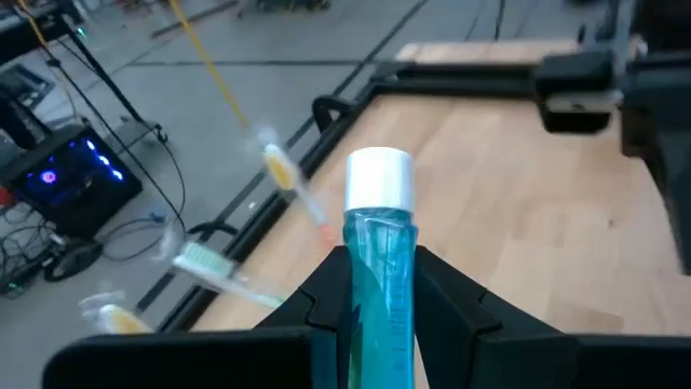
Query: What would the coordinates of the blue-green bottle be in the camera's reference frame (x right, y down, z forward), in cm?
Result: (0.9, 0.9, 9.5)
